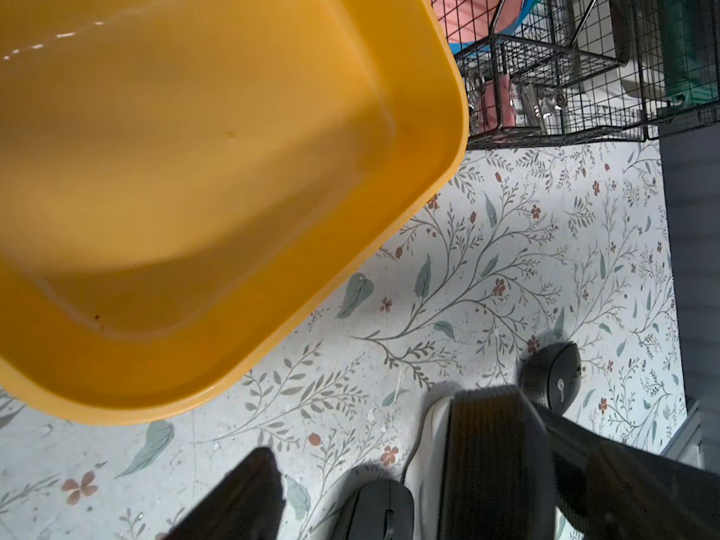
### Check which of the spot at pixel (346, 450) and the spot at pixel (196, 72) is farther from the camera.
a. the spot at pixel (346, 450) b. the spot at pixel (196, 72)
a

### I'd like the distance from the camera to the spot at pixel (306, 407).
a. 18.5 cm b. 26.0 cm
b

### how far away is the spot at pixel (611, 527) from the camera in this shot
a. 5.4 cm b. 15.9 cm c. 7.8 cm d. 11.1 cm
c

